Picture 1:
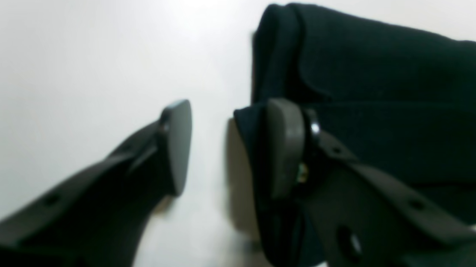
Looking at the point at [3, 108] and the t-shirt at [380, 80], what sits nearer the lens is the point at [3, 108].
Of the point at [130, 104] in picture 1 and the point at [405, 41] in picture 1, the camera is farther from the point at [405, 41] in picture 1.
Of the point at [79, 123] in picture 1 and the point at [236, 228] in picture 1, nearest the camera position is the point at [79, 123] in picture 1.
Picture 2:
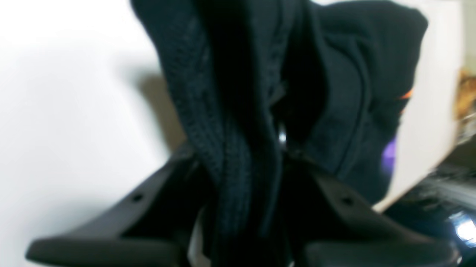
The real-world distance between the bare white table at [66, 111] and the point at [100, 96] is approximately 1.4 cm.
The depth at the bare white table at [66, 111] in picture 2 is 8.0 cm.
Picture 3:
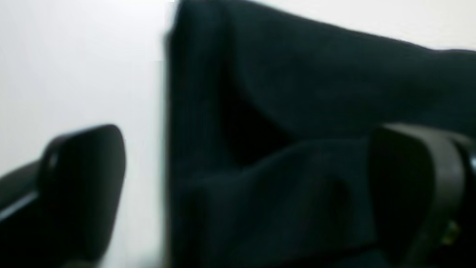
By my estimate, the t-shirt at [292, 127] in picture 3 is 12.1 cm from the camera.
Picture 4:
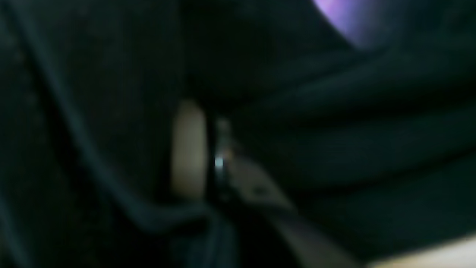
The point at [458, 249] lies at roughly 14.6 cm from the camera.
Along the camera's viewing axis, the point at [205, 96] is 13.1 cm out.
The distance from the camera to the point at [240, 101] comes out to 13.4 cm.
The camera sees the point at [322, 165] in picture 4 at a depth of 14.0 cm.
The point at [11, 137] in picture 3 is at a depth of 10.4 cm.
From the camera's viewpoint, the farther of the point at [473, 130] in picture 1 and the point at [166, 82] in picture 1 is the point at [473, 130] in picture 1.
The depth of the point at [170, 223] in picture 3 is 12.1 cm.
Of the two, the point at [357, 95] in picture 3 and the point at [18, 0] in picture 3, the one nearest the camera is the point at [18, 0] in picture 3.
